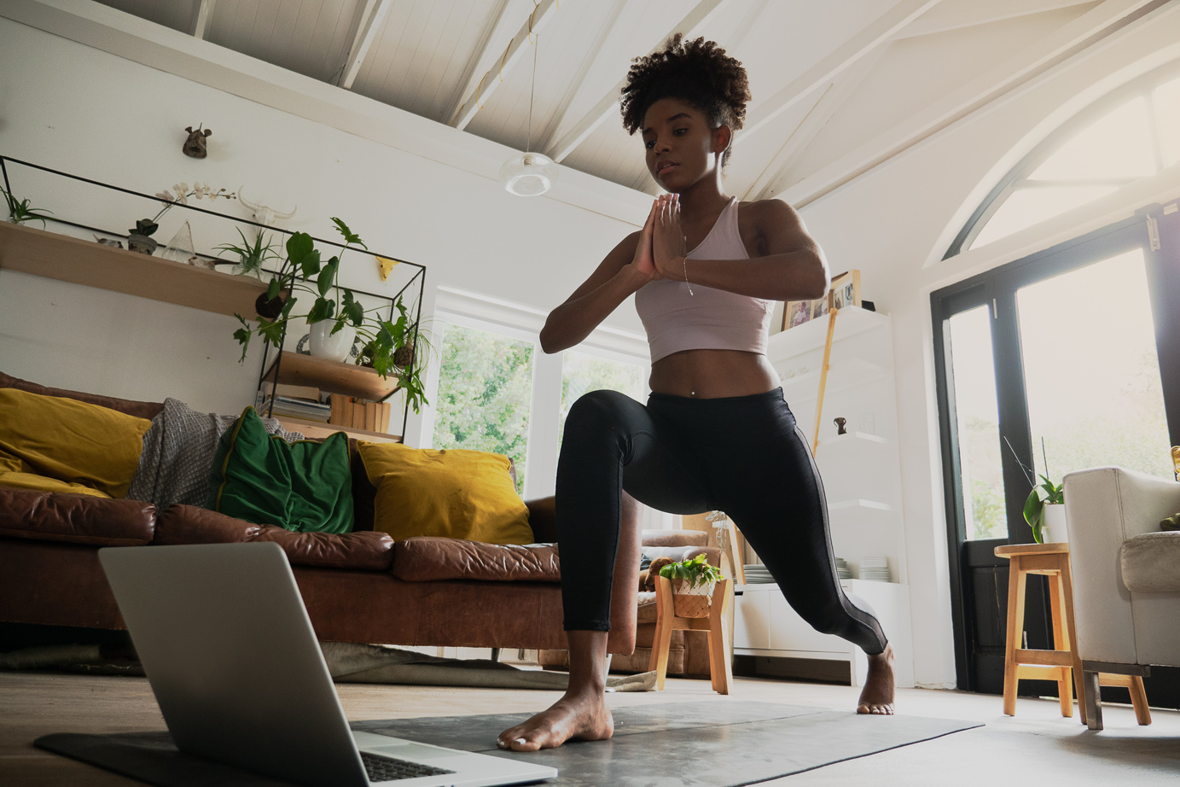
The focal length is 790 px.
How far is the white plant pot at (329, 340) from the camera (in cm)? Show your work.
Edge pixels: (309, 339), (354, 339)
Actual size: about 22.3 cm
Size in the image = 354 - 309 = 45 px
Depth = focal length * actual size / size in the image = 790 * 22.3 / 45 = 391.5 cm
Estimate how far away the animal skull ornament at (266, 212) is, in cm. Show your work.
Edge pixels: (236, 192), (292, 217)
Actual size: about 32.6 cm
Size in the image = sqrt((292 - 236)^2 + (217 - 192)^2) = 61 px
Depth = focal length * actual size / size in the image = 790 * 32.6 / 61 = 422.2 cm
